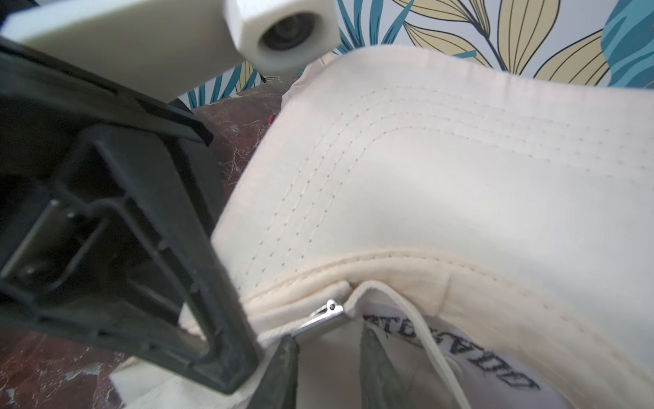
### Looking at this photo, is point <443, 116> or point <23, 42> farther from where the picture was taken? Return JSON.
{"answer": "point <443, 116>"}

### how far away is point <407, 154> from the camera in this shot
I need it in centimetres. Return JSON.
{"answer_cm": 9.1}

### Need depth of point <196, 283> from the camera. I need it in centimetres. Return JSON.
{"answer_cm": 7.7}

